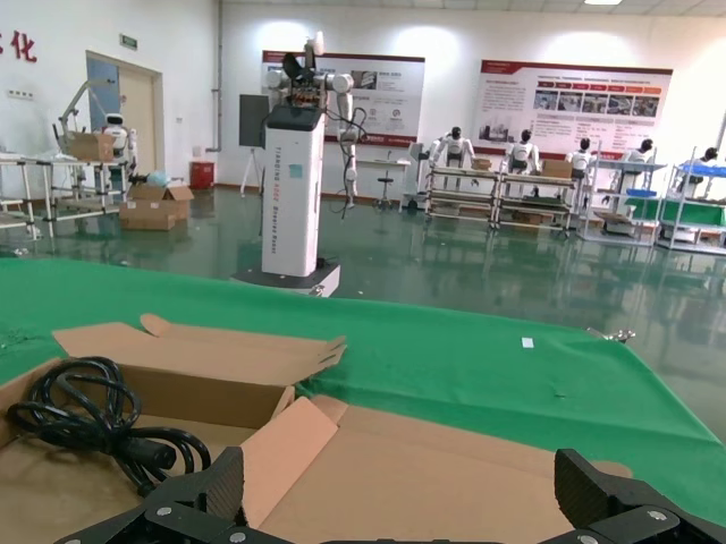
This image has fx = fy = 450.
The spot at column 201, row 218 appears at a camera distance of 5.43 m.
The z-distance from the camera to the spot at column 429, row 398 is 0.53 m.
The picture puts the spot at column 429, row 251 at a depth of 4.58 m.
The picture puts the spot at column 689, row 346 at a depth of 2.74 m.
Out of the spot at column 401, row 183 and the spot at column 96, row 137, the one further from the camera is the spot at column 401, row 183.
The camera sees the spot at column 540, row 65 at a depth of 6.03 m.
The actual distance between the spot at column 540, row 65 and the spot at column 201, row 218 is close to 4.95 m.
